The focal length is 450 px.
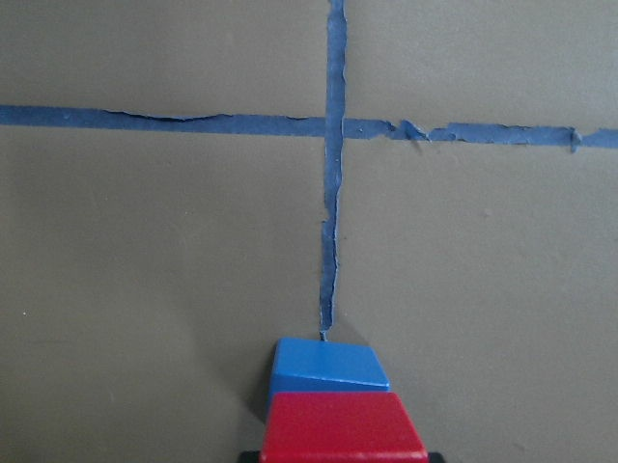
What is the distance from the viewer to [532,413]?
24.4 centimetres

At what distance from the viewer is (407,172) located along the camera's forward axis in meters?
0.23

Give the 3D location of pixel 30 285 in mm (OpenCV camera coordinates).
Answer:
(-144, 27, 231)

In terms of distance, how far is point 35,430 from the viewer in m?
0.23

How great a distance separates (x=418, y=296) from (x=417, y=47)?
12.9cm

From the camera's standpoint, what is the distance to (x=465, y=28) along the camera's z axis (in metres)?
0.23

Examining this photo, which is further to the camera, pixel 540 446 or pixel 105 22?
pixel 540 446

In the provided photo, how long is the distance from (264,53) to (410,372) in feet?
0.60

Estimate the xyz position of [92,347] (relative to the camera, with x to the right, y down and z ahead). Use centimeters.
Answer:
(-11.3, 5.9, 23.4)

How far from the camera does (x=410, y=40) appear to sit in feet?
0.76

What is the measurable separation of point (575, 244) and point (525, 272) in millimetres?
31

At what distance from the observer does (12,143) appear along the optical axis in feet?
0.74

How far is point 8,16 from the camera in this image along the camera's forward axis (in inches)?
8.77

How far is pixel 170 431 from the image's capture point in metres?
0.24

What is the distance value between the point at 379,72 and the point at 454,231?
0.09 metres

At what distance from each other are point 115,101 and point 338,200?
12.4 cm

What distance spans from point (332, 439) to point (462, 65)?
0.19 metres

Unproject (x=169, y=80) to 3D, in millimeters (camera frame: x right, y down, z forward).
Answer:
(-71, -78, 227)

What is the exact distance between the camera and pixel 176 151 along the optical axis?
229 mm
